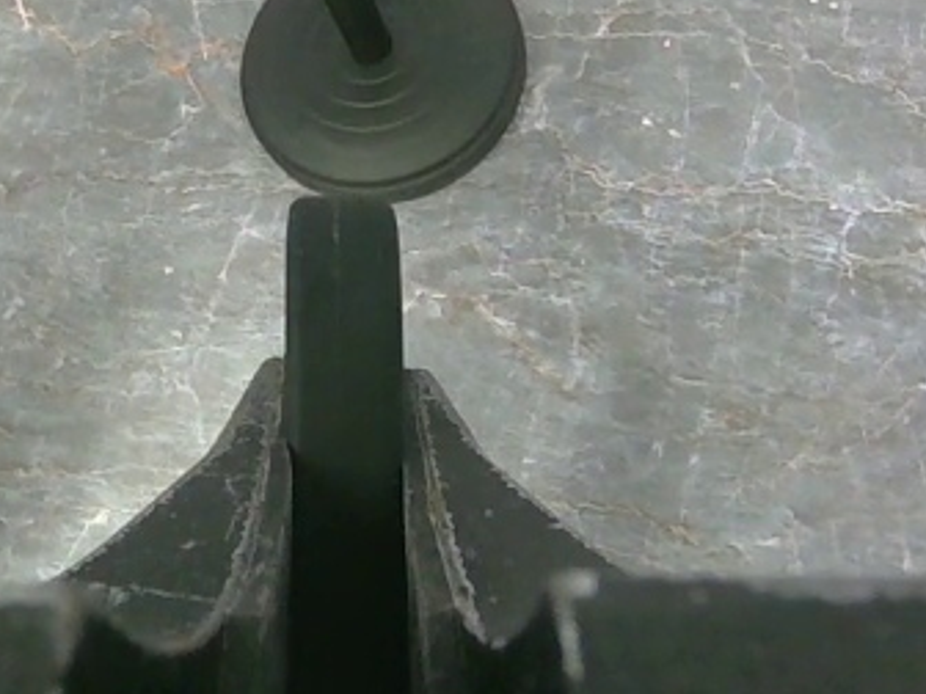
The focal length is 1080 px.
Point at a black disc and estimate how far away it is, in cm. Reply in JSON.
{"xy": [395, 128], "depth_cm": 40.4}
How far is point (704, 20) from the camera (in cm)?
40.6
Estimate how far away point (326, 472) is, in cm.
10.5
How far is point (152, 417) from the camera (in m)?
0.407
